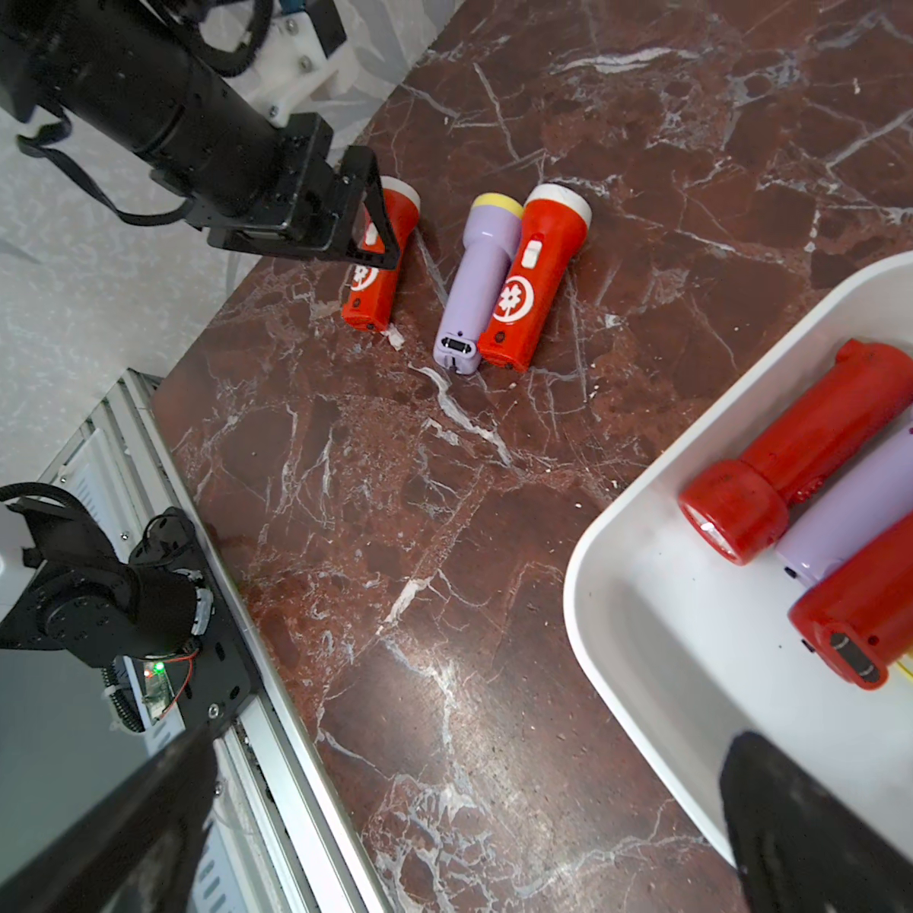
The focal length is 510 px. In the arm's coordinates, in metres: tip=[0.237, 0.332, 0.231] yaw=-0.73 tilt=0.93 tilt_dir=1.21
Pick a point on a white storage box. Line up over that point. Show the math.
White storage box: pixel (660, 632)
Where the gripper would land: (618, 712)
Offset right in the image ≈ 0.015 m
Offset up in the image ≈ 0.036 m
Image right, in the arm's axes = (cos(yaw), sin(yaw)) = (cos(-0.73), sin(-0.73)) = (0.745, -0.667)
Image up, in the arm's axes = (-sin(yaw), cos(yaw)) = (0.667, 0.745)
Move = offset right × image right + offset up × image up = 0.015 × (0.745, -0.667) + 0.036 × (0.667, 0.745) = (0.035, 0.017) m
Target = tip + move = (0.237, 0.332) + (0.035, 0.017) = (0.272, 0.349) m
Length of the move = √(0.035² + 0.017²) = 0.039 m
Lined up to begin with (within 0.02 m)? 0.039 ≥ 0.02, so no
